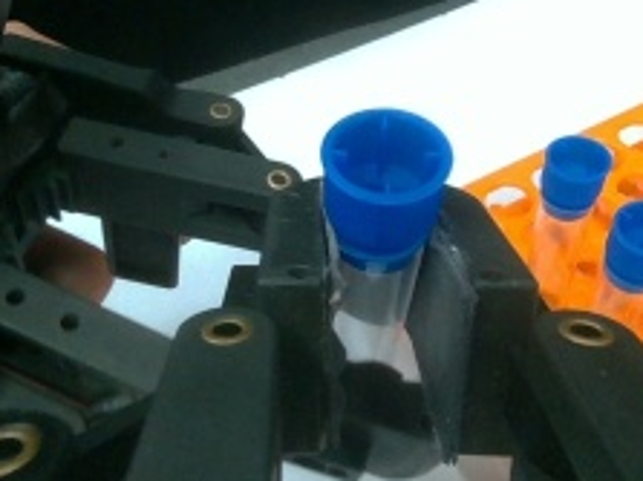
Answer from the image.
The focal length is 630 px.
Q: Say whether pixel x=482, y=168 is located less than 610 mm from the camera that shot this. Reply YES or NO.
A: YES
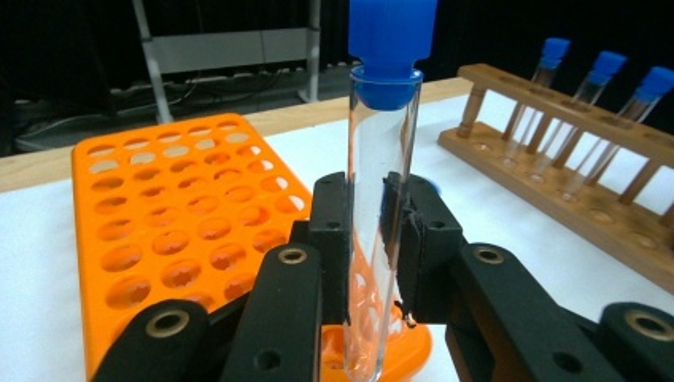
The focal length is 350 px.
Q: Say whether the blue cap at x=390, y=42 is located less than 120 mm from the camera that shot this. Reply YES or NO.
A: YES
